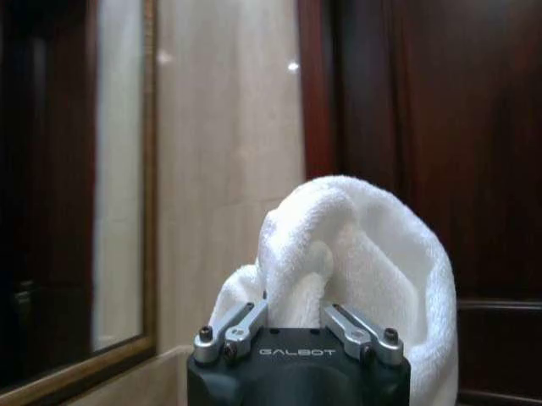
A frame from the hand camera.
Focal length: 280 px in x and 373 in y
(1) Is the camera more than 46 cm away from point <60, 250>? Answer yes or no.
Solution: Yes
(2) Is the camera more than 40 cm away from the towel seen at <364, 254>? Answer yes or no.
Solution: No
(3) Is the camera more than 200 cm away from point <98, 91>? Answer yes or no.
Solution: No
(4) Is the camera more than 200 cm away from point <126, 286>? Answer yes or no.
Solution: No
